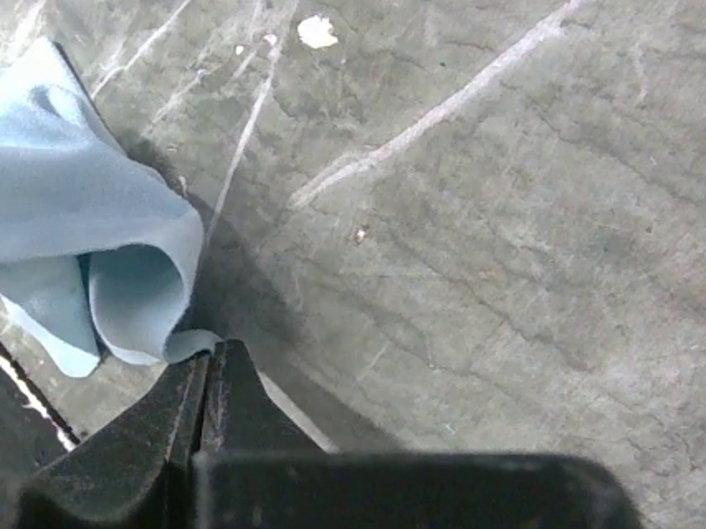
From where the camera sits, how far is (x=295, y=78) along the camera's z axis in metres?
0.137

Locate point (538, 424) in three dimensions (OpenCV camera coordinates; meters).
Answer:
(0.030, 0.027, 0.126)

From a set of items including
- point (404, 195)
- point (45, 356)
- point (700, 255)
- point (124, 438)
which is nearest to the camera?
point (124, 438)

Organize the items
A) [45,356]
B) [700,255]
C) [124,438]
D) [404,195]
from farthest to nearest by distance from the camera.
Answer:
[45,356], [404,195], [700,255], [124,438]

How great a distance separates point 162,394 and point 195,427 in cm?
1.4

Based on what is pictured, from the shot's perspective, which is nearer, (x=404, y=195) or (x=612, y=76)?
(x=612, y=76)

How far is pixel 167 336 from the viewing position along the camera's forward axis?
0.490 feet

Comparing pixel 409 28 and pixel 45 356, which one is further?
pixel 45 356

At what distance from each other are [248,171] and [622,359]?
7.7 centimetres

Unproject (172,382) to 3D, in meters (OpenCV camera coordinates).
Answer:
(-0.029, 0.019, 0.112)

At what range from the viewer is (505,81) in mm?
117

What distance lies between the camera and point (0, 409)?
21.5cm

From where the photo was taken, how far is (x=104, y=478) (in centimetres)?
7.3

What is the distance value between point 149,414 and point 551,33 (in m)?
0.081

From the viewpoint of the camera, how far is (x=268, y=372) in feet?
0.508

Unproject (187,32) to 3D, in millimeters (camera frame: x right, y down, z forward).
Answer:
(-35, -49, 148)

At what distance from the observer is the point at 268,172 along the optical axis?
144mm

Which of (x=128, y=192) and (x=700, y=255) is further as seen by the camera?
(x=128, y=192)

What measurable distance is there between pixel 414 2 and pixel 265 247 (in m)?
0.056

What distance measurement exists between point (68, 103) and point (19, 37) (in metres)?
0.035

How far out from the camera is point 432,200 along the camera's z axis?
5.03 inches

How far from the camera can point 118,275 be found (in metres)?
0.150
